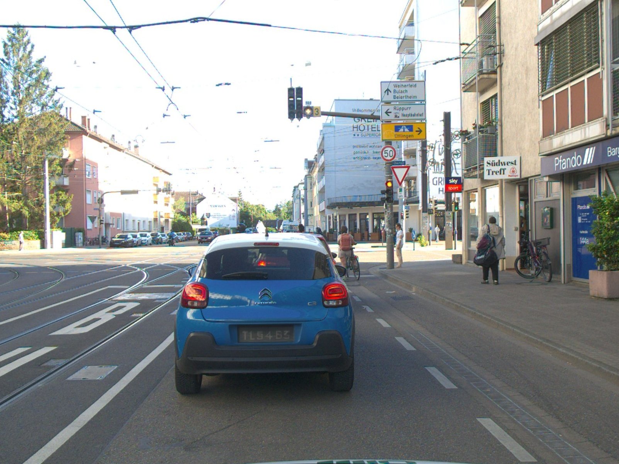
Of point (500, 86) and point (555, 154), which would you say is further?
point (500, 86)

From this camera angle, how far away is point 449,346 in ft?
27.6

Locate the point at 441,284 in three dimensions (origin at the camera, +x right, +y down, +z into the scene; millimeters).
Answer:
(3311, 1265, 15557)

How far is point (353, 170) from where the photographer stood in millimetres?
73955

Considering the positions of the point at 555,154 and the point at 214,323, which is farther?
the point at 555,154

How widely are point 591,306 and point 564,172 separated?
4.73 m

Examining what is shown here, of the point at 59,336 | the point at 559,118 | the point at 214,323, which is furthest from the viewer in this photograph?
the point at 559,118

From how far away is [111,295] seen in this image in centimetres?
1498

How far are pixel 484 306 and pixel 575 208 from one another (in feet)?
15.5

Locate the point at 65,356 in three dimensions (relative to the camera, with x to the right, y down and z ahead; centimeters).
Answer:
(-298, 145, 778)

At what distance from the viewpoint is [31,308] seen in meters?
12.8

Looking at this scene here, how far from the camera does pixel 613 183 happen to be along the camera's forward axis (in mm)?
12620

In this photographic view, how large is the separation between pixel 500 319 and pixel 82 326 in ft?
21.8

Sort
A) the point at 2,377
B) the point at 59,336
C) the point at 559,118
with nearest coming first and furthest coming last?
the point at 2,377 → the point at 59,336 → the point at 559,118

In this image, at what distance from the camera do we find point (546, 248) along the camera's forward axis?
49.4ft

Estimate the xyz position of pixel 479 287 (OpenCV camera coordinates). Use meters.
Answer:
(3.98, 1.24, 14.49)

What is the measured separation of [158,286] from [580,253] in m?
10.8

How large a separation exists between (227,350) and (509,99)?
15071 mm

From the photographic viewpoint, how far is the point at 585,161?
500 inches

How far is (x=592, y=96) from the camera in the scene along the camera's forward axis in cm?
1218

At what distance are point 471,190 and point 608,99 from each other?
10.9m

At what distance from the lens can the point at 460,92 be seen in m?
20.7

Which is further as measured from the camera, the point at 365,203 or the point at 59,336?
the point at 365,203
